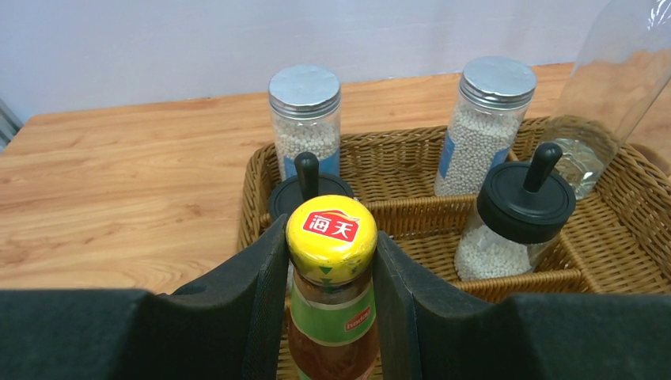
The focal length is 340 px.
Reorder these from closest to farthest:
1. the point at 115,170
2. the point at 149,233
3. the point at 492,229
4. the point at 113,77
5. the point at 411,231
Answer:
the point at 492,229
the point at 411,231
the point at 149,233
the point at 115,170
the point at 113,77

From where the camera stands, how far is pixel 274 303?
0.241 ft

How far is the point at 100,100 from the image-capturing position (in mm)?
532

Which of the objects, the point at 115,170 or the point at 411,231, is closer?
the point at 411,231

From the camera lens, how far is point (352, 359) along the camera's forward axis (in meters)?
0.147

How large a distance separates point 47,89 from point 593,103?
69.8 cm

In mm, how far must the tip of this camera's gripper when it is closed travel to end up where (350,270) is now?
34

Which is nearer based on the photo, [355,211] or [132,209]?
[355,211]

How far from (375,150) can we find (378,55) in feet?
0.758

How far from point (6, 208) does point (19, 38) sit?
0.235 metres

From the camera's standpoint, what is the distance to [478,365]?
0.152ft

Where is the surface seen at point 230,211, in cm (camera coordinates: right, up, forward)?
(-12.7, -2.1, 39.1)

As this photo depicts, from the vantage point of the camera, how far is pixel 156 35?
0.475 m

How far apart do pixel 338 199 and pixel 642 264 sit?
351 mm

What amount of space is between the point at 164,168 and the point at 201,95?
6.46 inches

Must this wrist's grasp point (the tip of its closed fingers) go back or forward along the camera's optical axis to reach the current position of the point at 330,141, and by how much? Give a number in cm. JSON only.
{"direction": "forward", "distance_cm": 13.9}

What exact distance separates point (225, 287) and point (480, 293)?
23.4cm

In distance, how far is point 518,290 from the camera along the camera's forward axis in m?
0.266

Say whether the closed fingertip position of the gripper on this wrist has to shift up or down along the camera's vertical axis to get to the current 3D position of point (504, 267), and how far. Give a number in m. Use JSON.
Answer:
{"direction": "down", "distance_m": 0.041}

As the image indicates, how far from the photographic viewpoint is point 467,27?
1.726ft

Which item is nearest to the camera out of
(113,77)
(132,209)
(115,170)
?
(132,209)

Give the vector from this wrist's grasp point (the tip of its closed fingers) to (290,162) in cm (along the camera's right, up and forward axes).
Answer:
(-4.4, 4.5, 15.0)

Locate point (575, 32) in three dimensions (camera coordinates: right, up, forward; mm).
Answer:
(386, 265, 557)

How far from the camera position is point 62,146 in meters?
0.478

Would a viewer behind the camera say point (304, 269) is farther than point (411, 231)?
No

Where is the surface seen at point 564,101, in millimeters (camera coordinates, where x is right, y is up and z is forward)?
(207, 85, 314)

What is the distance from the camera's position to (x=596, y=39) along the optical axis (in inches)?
10.64
